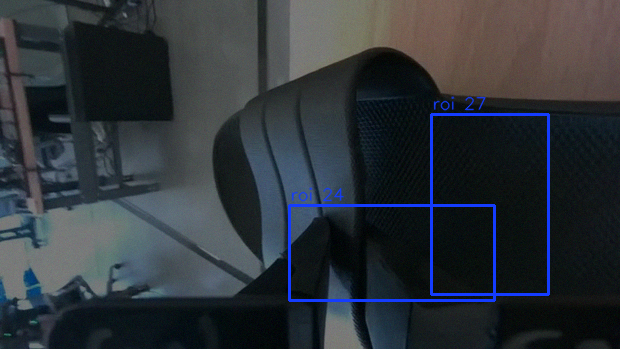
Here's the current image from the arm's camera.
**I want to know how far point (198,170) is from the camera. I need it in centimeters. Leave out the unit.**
241

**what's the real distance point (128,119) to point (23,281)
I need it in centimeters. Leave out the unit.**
405

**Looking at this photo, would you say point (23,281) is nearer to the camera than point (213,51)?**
no

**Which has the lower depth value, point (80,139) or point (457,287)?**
point (457,287)

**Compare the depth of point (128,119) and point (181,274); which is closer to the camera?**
point (128,119)

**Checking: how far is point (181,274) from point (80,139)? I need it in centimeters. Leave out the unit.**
135

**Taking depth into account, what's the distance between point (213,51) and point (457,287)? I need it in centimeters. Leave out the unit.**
240

